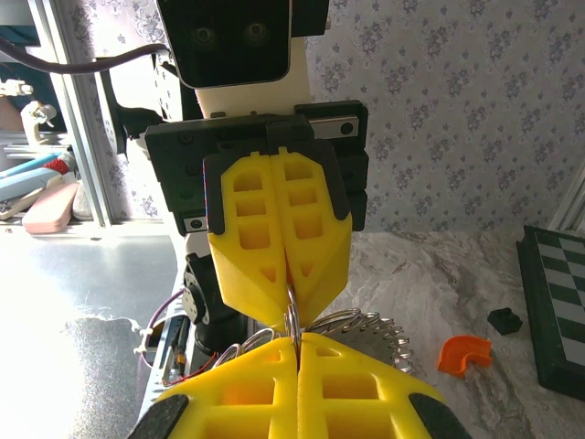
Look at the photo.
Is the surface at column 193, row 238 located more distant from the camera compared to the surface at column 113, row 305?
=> No.
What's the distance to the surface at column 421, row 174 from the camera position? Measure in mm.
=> 740 mm.
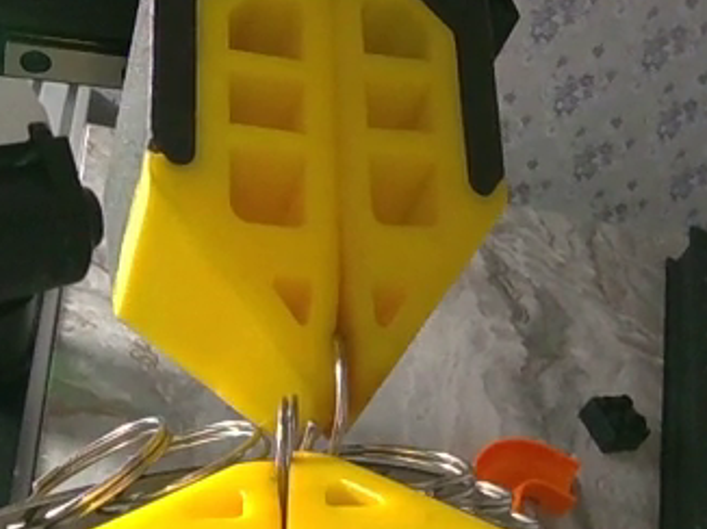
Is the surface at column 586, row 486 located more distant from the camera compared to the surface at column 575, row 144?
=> No.
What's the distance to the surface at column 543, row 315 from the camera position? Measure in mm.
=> 685 mm.
